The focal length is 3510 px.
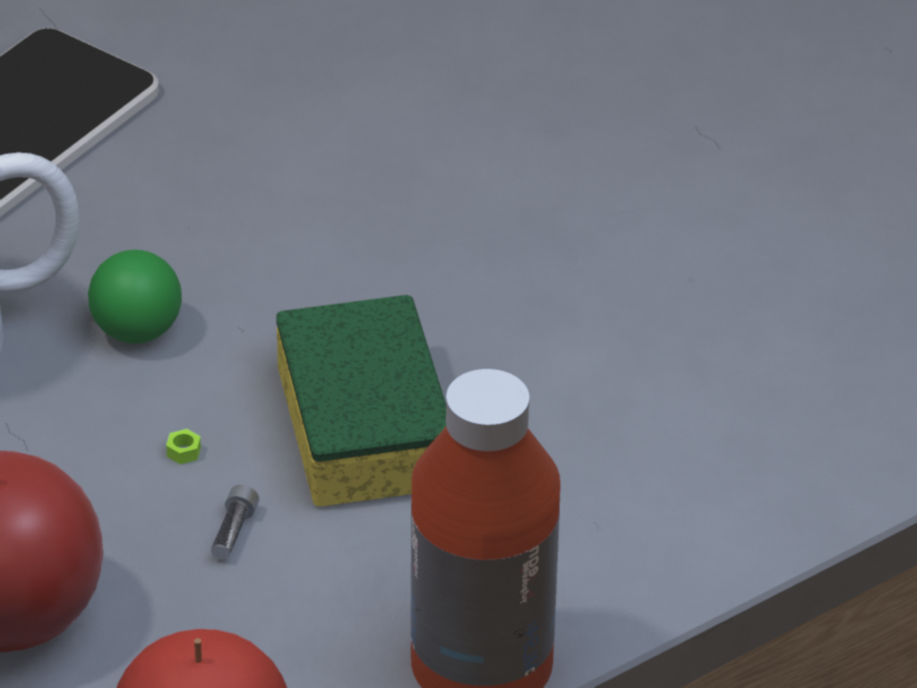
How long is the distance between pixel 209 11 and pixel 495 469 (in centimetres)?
47.7

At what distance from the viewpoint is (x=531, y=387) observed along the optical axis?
148.0 centimetres

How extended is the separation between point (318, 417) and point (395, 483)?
41 mm

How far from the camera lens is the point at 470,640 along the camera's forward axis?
1.314 m

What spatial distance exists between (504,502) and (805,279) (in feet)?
1.004

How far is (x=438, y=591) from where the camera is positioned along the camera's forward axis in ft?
4.282

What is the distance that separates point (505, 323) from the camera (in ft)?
4.958

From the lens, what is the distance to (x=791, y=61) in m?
1.656

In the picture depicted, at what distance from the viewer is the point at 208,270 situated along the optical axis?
1.536 meters

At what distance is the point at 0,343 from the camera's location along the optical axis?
149.1cm

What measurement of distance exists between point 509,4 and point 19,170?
32.9 centimetres

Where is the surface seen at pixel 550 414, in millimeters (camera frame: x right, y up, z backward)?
(38, -29, -1468)

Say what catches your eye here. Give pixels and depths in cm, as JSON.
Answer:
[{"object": "nut", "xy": [184, 441], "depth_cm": 144.9}, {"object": "bolt", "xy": [235, 519], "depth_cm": 140.5}]

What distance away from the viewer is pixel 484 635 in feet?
4.304

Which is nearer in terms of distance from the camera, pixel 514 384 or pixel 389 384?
pixel 514 384

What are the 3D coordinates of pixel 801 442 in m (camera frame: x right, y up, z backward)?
(0.142, -0.041, -1.457)

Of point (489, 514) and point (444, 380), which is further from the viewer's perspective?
point (444, 380)

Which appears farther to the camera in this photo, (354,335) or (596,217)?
(596,217)
